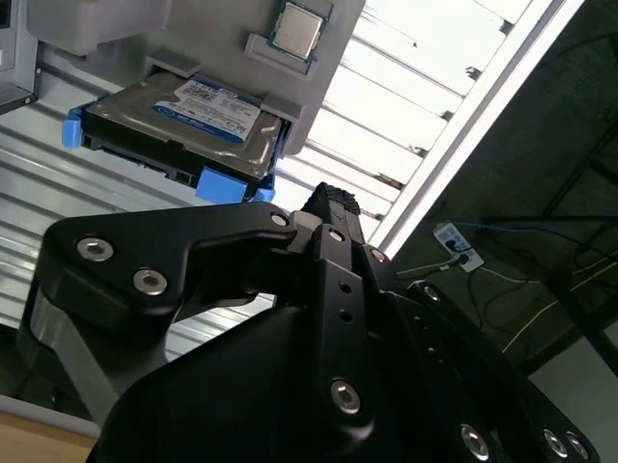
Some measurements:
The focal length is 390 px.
Depth-wise, the surface at 526,279 or the small square CPU chip seen at 296,29: which comes first?

Closer: the small square CPU chip seen at 296,29

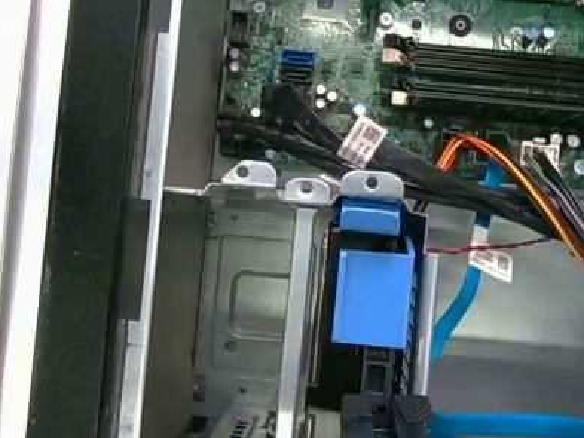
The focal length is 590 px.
Depth-wise, the drive cage seen at 251,306 or the surface at 476,213: which comes first?

Closer: the surface at 476,213

